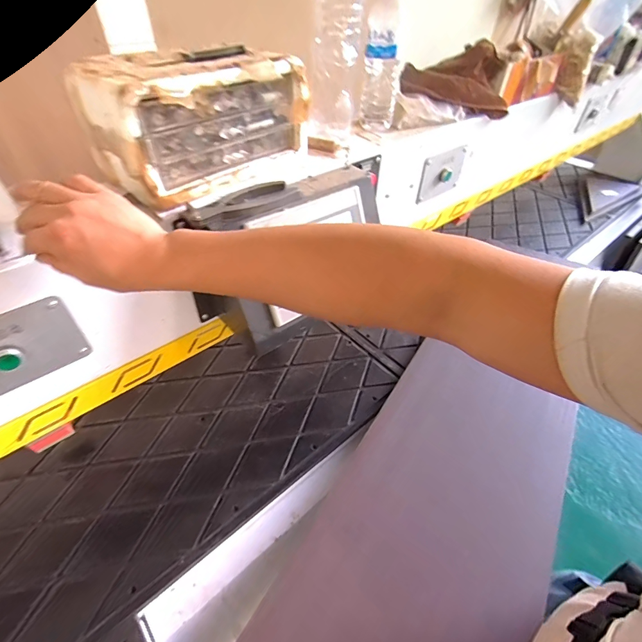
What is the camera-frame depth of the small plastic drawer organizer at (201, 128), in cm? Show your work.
Edge pixels: (74, 110), (309, 91)
Real size across the line of sight ≈ 32.0 cm
Size in pixels = √((309 − 74)² + (110 − 91)²) = 236 px
Focal length ≈ 360 px
Depth = focal length × real size / size in pixels = 360 × 32.0 / 236 = 48.8 cm
